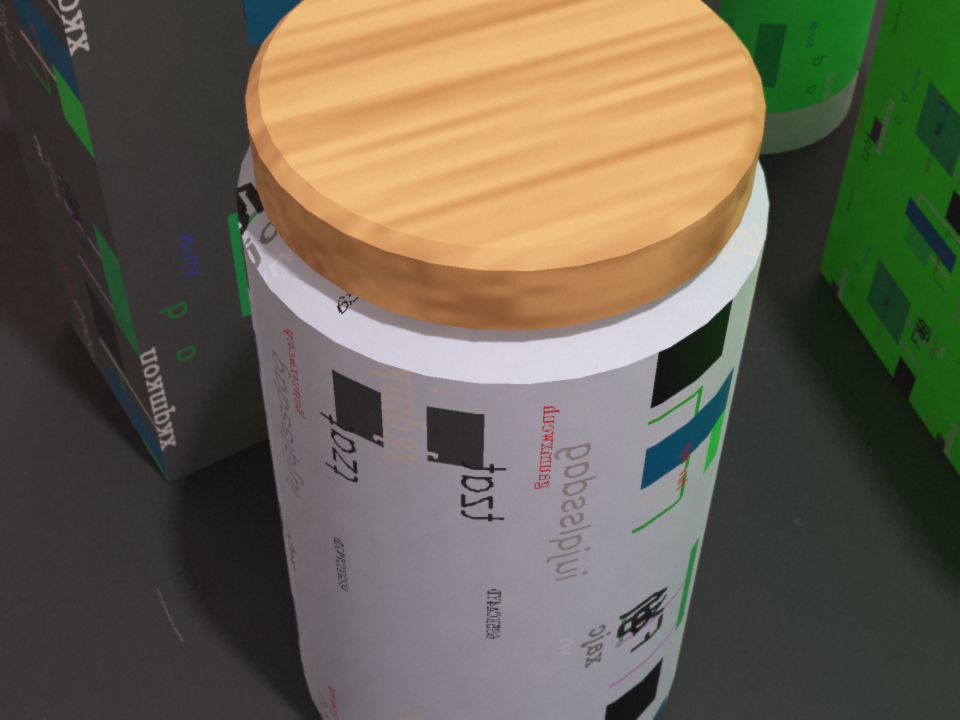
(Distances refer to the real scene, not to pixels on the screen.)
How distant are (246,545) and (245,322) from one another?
0.051 meters

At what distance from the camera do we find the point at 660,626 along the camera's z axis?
0.898 feet

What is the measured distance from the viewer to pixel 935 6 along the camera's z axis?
32.2 cm

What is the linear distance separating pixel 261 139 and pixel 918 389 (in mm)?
213

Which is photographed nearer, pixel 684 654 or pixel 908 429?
pixel 684 654

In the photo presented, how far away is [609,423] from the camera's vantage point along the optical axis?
0.214m

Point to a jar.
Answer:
(498, 339)

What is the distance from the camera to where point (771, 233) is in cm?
41.3

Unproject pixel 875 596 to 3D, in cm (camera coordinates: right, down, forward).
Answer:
(8.7, 5.2, 33.7)

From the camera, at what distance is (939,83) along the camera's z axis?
1.076ft

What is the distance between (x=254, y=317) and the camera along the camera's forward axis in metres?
0.233

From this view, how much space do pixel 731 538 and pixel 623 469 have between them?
0.130m

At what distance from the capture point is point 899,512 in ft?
1.155

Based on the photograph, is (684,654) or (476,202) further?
(684,654)

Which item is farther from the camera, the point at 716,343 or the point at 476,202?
the point at 716,343

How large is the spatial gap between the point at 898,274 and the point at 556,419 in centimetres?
18.0

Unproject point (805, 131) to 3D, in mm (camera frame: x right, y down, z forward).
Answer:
(92, -65, 433)

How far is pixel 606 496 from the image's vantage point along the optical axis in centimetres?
22.7
